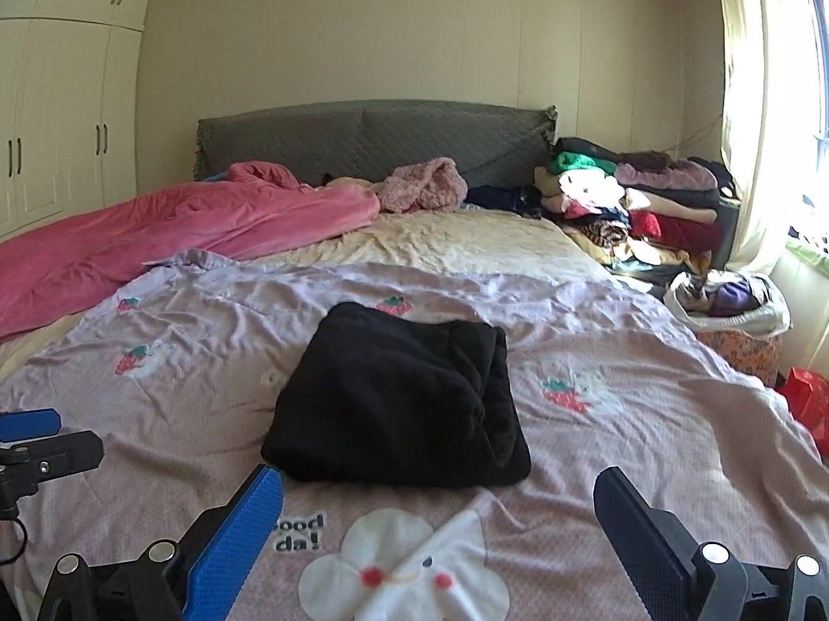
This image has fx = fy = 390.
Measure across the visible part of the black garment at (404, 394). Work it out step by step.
True size: about 19.2 cm
Edges: (284, 388), (512, 401)
Size in the image = sqrt((512 - 284)^2 + (401 - 388)^2) = 228 px
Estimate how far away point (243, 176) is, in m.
1.252
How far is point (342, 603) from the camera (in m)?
0.200
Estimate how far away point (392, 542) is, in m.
0.240
